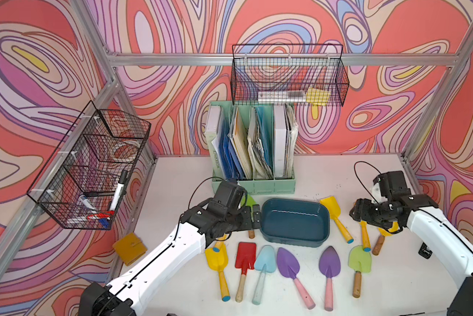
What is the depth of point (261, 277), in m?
0.863
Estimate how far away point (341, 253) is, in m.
0.930
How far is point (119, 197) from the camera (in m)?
0.688
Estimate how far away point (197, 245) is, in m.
0.527
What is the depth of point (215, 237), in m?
0.576
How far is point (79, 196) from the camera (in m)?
0.742
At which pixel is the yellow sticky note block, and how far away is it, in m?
(130, 248), 0.940 m
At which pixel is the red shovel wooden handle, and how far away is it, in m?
(245, 252), 0.928 m
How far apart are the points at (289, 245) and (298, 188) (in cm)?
26.9
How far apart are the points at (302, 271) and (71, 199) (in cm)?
71.1
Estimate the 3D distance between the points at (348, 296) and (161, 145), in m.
0.980
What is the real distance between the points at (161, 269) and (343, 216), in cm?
73.4
